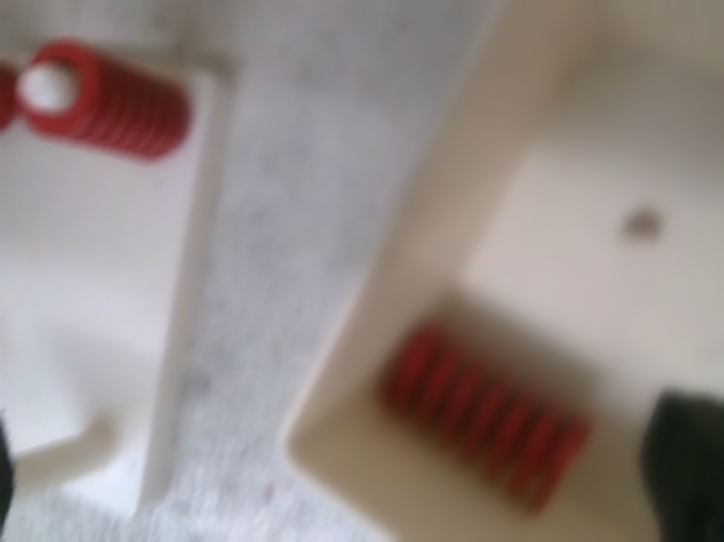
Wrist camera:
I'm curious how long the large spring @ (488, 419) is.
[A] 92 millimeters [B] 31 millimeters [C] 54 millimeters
[C]
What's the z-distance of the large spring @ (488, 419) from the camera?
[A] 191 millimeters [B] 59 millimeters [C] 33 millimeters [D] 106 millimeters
[A]
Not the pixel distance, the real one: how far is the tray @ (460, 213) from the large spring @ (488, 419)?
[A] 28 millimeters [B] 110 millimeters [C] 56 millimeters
[C]
